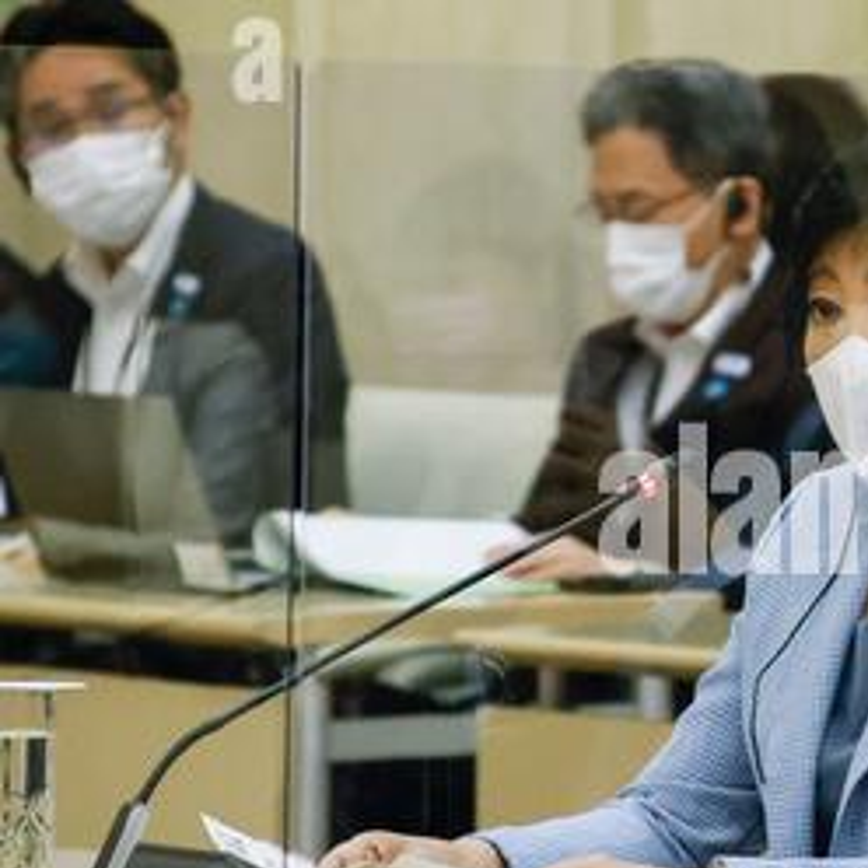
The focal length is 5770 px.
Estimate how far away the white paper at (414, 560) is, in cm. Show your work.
Edge pixels: (264, 567), (538, 584)
True size ≈ 30.6 cm
Size in the image = √((538 - 264)² + (584 - 567)²) = 275 px
Distance = focal length · true size / size in the image = 5770 · 30.6 / 275 = 642.0 cm
